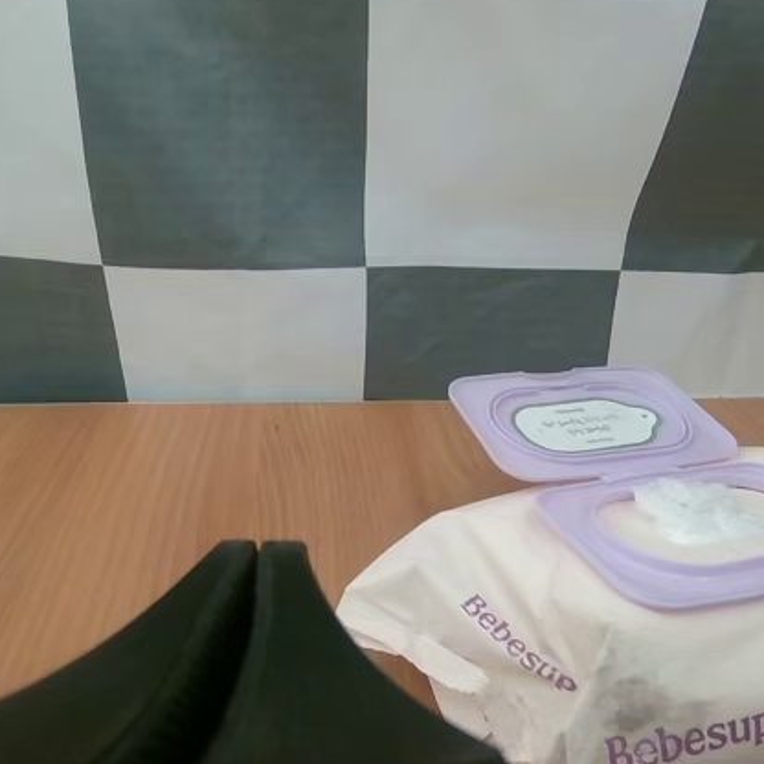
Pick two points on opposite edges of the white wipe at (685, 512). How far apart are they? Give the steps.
Physical size ~ 4.1 cm
Edge pixels: (640, 509), (760, 519)
Size in pixels = sqrt((760 - 640)**2 + (519 - 509)**2) = 120 px
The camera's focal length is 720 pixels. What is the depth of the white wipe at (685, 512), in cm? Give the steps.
Depth = focal length * physical size / size in pixels = 720 * 4.1 / 120 = 24.6 cm
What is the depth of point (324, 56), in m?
0.37
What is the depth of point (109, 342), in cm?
44.4
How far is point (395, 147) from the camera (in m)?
0.40
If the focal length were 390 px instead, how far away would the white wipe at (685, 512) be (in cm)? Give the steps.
Depth = focal length * physical size / size in pixels = 390 * 4.1 / 120 = 13.3 cm
